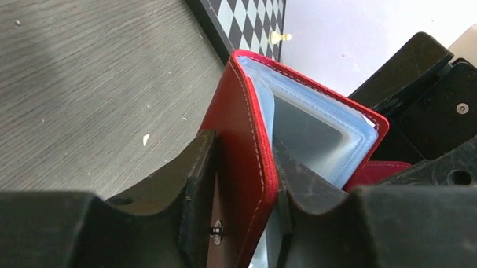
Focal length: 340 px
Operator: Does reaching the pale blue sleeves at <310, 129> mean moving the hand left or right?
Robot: Right.
